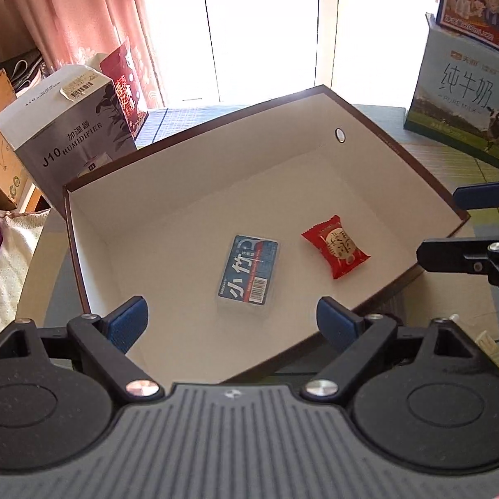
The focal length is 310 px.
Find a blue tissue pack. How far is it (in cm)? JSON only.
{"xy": [249, 280], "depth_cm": 31.0}
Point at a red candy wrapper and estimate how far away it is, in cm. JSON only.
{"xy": [335, 246], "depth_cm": 32.6}
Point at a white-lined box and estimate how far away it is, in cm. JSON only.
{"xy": [173, 195], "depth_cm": 37.9}
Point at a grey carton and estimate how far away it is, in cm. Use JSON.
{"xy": [66, 146], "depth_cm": 28.9}
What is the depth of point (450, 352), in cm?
7.3
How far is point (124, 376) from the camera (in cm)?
6.4
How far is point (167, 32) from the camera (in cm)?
126.8
